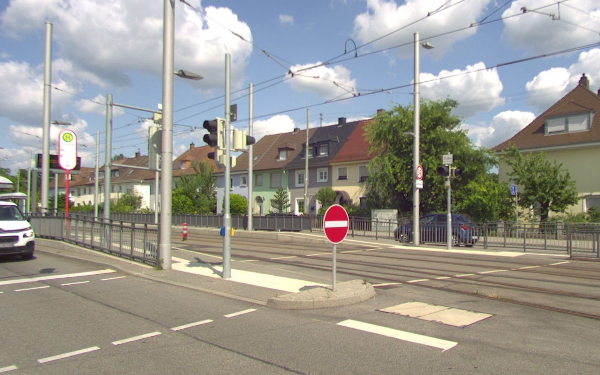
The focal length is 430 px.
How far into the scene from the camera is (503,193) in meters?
25.8

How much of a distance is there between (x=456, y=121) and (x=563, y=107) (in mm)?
7437

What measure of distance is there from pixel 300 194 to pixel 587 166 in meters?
26.4

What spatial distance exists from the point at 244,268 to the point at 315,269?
1.67m

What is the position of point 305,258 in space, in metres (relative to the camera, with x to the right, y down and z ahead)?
(0.18, 2.07, 12.96)

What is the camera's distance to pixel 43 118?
18516 millimetres

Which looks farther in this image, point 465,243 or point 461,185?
point 461,185

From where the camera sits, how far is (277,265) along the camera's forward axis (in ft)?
35.7

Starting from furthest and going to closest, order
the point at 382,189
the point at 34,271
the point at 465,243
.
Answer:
1. the point at 382,189
2. the point at 465,243
3. the point at 34,271

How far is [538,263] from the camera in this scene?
11.4 meters

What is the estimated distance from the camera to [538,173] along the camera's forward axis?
2653 centimetres

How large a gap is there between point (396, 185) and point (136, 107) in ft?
75.0

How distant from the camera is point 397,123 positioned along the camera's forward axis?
31.0 metres

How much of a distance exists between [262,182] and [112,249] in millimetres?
37618

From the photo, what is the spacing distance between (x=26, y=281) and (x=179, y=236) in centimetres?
1654

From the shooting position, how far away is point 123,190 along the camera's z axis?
7414 cm

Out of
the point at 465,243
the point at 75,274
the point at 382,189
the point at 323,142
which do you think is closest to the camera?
the point at 75,274

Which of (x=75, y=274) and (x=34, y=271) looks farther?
(x=34, y=271)

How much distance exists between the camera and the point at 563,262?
37.3 ft

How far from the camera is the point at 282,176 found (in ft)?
155

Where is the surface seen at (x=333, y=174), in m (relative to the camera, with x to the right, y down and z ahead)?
(3.37, -1.23, 42.22)

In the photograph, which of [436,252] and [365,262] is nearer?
[365,262]

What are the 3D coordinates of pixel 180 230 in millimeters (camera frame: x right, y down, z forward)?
(-7285, 2572, 27256)
